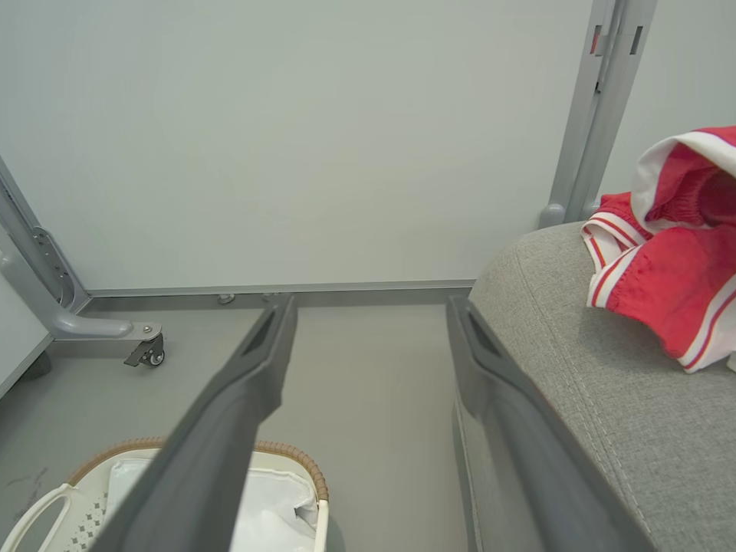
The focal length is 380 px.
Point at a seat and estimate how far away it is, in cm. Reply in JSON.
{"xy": [633, 430], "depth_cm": 21.2}
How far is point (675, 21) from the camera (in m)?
0.49
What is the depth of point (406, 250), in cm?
72.4
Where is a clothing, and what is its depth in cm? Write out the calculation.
Location: (718, 254)
Edges: (714, 127), (714, 363)
Apparent span = 363 − 127 = 236 px
Real span ≈ 13.5 cm
Distance from the camera = focal length × real span ÷ apparent span = 380 × 13.5 ÷ 236 = 21.7 cm
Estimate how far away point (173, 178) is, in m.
0.66
